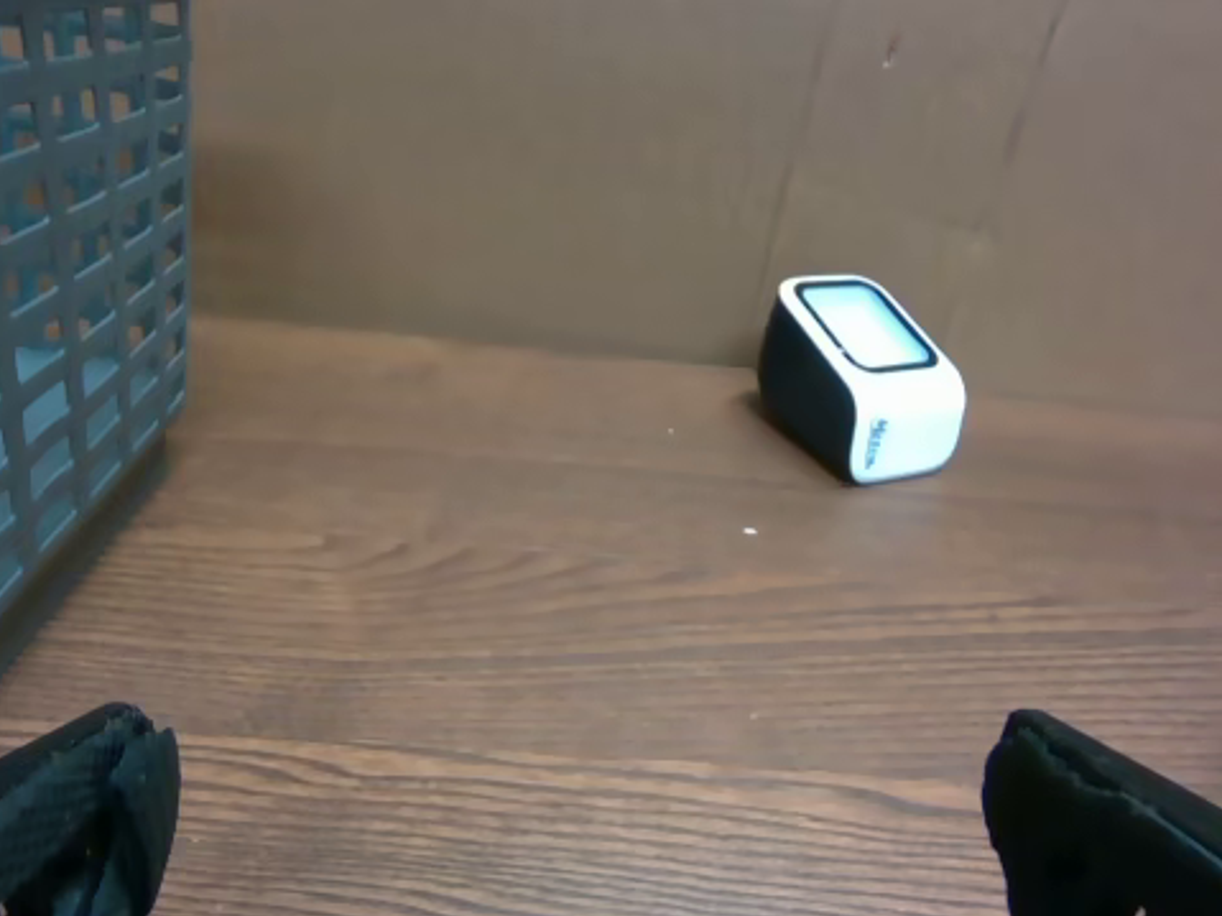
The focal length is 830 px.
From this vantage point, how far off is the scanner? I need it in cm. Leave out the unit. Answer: 47.5
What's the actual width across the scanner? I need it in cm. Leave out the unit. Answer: 14.3
